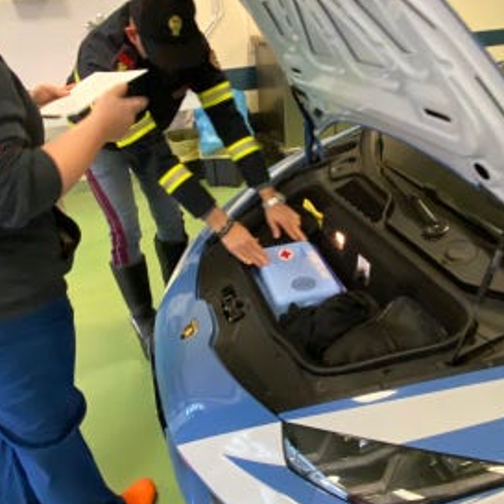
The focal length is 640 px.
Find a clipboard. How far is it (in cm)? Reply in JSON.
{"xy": [87, 93], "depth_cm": 141.7}
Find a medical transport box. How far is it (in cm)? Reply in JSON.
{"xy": [296, 277], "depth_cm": 168.5}
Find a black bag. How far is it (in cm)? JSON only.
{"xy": [386, 335], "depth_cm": 143.6}
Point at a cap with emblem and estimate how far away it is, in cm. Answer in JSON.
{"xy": [167, 23], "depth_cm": 176.4}
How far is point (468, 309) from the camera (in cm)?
138.6
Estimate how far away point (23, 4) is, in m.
3.742
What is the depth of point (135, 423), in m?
2.193
